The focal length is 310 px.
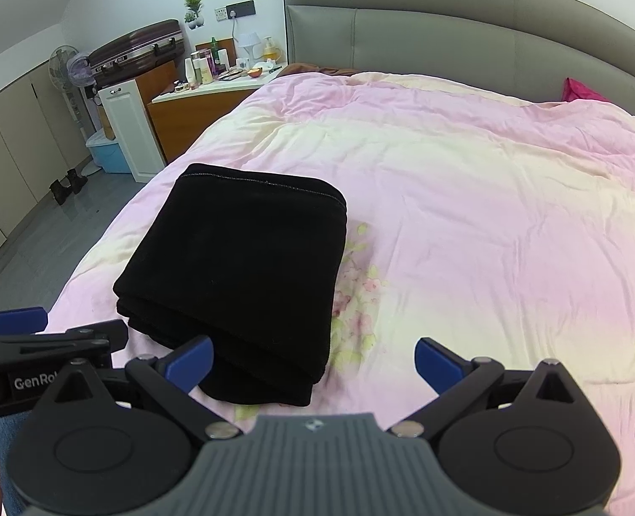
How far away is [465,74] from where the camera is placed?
0.914 meters

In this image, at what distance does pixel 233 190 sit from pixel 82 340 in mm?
334

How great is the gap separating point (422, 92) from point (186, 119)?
1104mm

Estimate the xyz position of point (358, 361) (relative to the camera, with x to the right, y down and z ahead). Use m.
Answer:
(0.048, 0.119, 0.346)

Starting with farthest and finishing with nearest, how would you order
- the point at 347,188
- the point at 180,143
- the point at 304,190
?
the point at 180,143, the point at 347,188, the point at 304,190

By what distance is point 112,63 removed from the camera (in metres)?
1.185

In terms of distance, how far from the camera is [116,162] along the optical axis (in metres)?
1.864

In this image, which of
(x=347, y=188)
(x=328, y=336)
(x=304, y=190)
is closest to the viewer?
(x=328, y=336)

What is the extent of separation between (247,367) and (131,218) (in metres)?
0.392

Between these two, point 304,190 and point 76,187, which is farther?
point 76,187

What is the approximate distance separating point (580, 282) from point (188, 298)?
547 mm

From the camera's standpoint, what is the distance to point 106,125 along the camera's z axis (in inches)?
62.17

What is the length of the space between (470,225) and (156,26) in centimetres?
176.3

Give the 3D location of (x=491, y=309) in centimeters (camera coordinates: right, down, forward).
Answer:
(23.1, 6.7, 36.8)

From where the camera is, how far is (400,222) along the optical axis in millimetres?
483

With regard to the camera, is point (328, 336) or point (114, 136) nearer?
point (328, 336)

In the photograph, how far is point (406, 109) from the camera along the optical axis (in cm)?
73.4

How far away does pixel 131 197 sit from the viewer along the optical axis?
173.1 centimetres

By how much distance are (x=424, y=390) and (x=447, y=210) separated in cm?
30.7

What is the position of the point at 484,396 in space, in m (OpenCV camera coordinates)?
(0.045, 0.037, 0.070)

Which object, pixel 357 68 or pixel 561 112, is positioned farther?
pixel 357 68

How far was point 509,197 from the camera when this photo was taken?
0.501 meters

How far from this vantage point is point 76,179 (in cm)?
191.1
